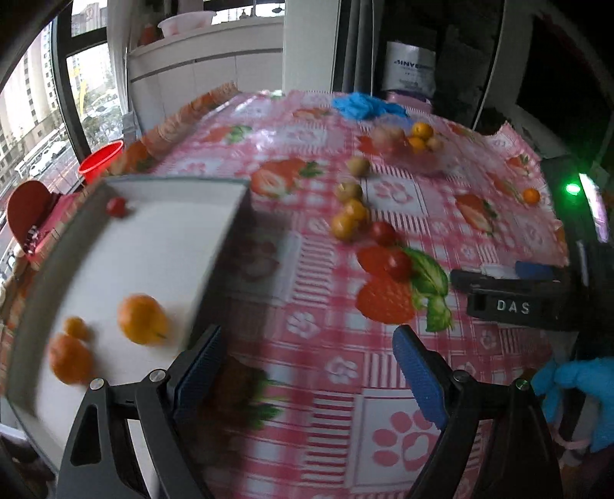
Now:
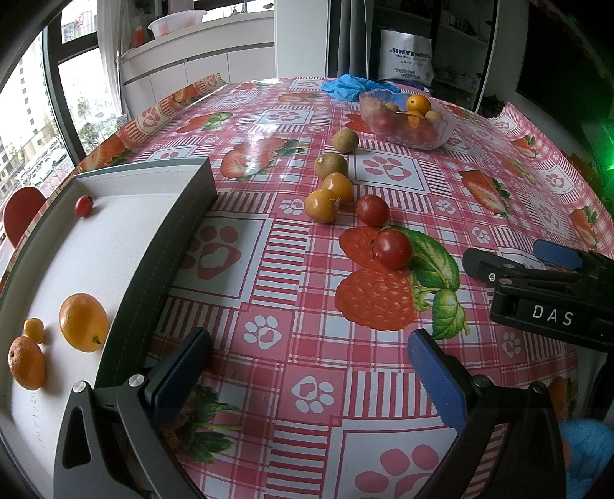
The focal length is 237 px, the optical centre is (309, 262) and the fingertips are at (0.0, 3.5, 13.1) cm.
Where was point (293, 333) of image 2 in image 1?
[325, 326]
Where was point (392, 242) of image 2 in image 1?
[397, 260]
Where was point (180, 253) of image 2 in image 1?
[227, 261]
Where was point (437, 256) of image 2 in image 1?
[431, 269]
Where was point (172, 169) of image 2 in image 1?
[211, 186]
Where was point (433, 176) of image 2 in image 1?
[431, 200]
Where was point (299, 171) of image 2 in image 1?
[321, 193]
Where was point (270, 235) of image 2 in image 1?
[302, 249]
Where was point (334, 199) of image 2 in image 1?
[353, 223]
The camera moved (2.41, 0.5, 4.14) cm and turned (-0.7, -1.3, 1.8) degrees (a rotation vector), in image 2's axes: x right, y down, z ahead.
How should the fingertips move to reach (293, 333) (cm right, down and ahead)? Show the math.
In image 1: (325, 326)
Lens distortion: small
With the camera's turn undone = (325, 326) rotated by (0.7, 1.3, -1.8) degrees = (332, 322)
Disparity in x = 332 - 293 = 39 px
Pixels from centre = 332 - 309 = 23 px
Depth = (focal length * move right - pixels from centre * move ahead) / disparity = (237 * 2.41 - 23 * 4.14) / 39 = (571.17 - 95.22) / 39 = 475.95 / 39 = 12.2 cm
Right of the camera ~ -0.9 cm
Down from the camera ~ 3.8 cm
Offset = (right, down, depth) - fingertips = (-0.9, 3.8, 12.2) - (0.0, 3.5, 13.1) = (-0.9, 0.3, -0.9) cm
Between the fingers? yes
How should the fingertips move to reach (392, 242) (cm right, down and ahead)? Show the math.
In image 1: (397, 260)
Lens distortion: too large to triangulate
Depth by eye ~ 12.8 cm
Right of the camera = (x - centre x) * depth / focal length = (392 - 309) * 12.8 / 237 = 4.5 cm
Down from the camera = (y - centre y) * depth / focal length = (242 - 262) * 12.8 / 237 = -1.1 cm
Offset = (right, down, depth) - fingertips = (4.5, -1.1, 12.8) - (0.0, 3.5, 13.1) = (4.5, -4.6, -0.3) cm
Between the fingers? no
